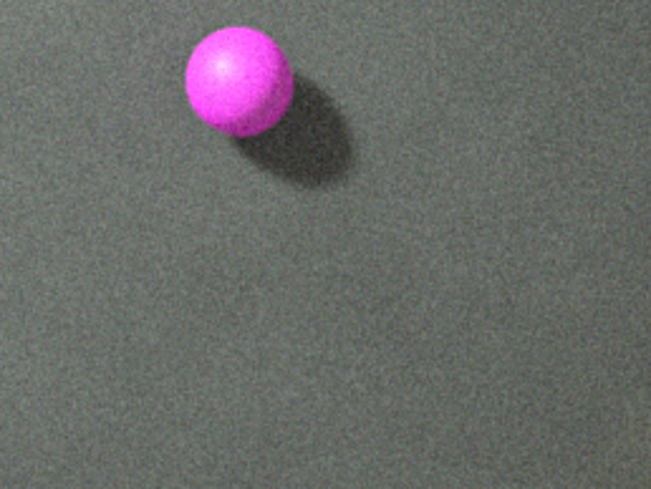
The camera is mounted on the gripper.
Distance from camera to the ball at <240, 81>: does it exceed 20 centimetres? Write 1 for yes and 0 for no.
1
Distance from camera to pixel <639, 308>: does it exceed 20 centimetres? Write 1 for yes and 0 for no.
1
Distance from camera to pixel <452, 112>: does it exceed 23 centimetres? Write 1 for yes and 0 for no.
1
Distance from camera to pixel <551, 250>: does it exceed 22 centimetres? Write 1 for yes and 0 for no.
1
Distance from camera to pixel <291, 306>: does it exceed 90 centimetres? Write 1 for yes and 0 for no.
0
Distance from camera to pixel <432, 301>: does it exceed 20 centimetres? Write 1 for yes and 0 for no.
1
